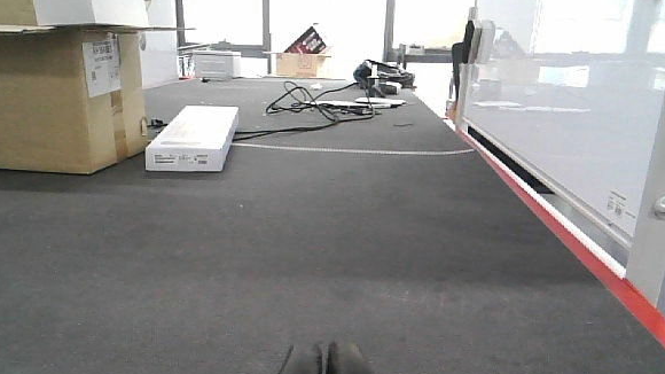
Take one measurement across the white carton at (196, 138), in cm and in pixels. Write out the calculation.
Physical span ≈ 14.9 cm
Endpoints: (155, 138), (232, 138)
Span in the image = 232 − 155 = 77 px
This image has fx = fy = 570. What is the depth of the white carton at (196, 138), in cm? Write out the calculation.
Distance from the camera = focal length × physical span ÷ span in the image = 570 × 14.9 ÷ 77 = 110.3 cm
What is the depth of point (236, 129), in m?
1.534
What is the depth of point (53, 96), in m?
0.953
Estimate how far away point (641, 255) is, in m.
0.622
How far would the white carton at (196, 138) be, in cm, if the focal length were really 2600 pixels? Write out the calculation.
Distance from the camera = focal length × physical span ÷ span in the image = 2600 × 14.9 ÷ 77 = 503.1 cm
